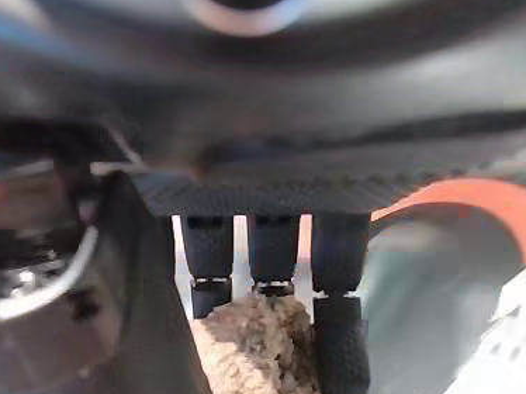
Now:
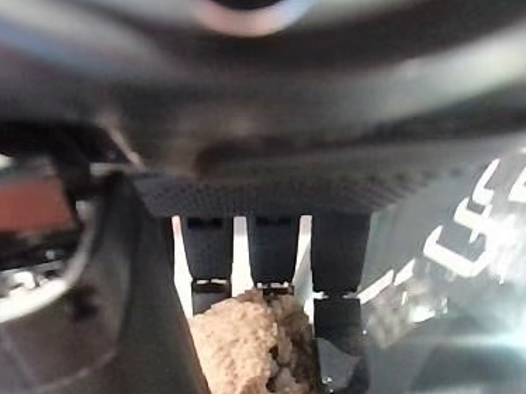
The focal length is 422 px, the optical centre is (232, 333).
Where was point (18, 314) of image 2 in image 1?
on the gripper
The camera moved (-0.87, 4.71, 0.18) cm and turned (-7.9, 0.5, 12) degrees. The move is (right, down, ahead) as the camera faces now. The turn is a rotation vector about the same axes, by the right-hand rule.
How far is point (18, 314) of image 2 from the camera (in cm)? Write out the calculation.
In image 1: it moves with the camera, so can't triangulate
Depth by eye ≈ 4.8 cm
